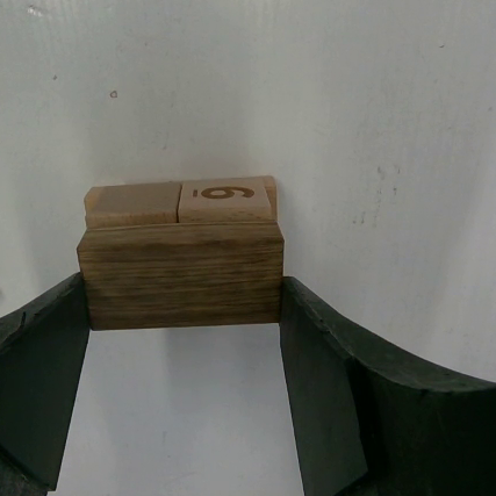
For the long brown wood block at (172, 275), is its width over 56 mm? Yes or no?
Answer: no
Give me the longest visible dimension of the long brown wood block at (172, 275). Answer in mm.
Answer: 58 mm
